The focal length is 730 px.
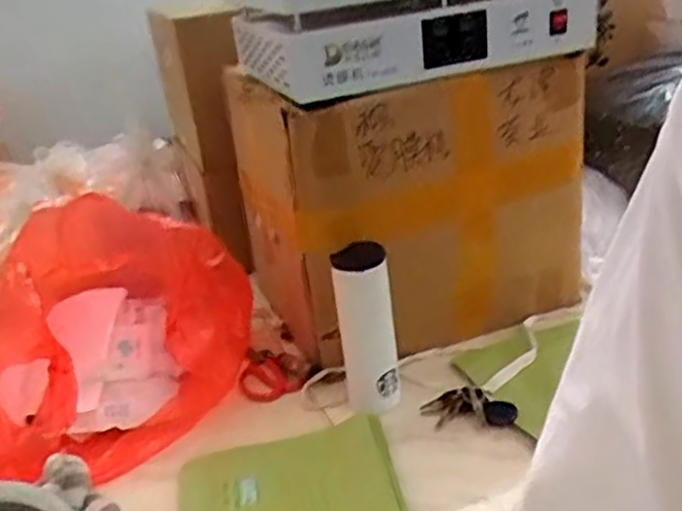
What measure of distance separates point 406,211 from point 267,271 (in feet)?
1.63

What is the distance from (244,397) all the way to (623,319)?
79.0cm

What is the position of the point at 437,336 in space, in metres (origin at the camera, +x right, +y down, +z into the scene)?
(0.140, 0.117, 1.056)

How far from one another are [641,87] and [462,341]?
655 millimetres

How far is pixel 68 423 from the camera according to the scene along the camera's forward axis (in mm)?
882

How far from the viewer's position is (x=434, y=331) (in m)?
1.05

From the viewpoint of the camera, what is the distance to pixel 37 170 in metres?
1.65

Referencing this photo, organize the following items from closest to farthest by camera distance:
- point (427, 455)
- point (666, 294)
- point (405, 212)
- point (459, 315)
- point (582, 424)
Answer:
point (666, 294), point (582, 424), point (427, 455), point (405, 212), point (459, 315)

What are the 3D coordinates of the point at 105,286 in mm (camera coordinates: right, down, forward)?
(-369, 49, 1141)

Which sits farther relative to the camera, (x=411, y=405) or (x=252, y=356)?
(x=252, y=356)

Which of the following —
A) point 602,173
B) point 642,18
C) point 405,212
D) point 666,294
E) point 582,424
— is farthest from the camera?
point 642,18

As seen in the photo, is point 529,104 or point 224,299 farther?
point 224,299

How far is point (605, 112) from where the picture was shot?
53.73 inches

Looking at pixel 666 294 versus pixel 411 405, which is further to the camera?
pixel 411 405

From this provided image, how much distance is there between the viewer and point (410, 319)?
1.02m

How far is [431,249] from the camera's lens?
3.252ft

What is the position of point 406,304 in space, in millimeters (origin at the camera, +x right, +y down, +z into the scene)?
(91, 68, 1014)

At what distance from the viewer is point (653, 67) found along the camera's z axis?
4.591ft

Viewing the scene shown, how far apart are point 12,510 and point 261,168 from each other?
552mm

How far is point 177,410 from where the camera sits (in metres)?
0.98

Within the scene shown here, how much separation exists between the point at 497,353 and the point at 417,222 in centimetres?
24.7

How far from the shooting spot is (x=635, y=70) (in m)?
1.42

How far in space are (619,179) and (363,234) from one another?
63.3 centimetres
